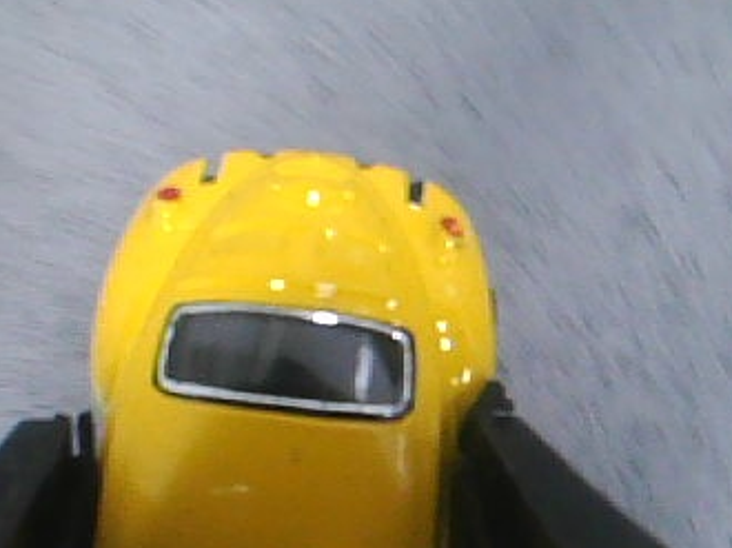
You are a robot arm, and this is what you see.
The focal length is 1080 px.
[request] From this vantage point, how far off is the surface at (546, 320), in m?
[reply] 0.276 m
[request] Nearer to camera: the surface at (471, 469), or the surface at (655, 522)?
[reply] the surface at (471, 469)
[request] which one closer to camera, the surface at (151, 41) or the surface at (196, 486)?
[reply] the surface at (196, 486)
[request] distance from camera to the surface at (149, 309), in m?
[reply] 0.118 m
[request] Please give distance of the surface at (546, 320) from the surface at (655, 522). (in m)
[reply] 0.053 m
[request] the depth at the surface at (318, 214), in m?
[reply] 0.121 m
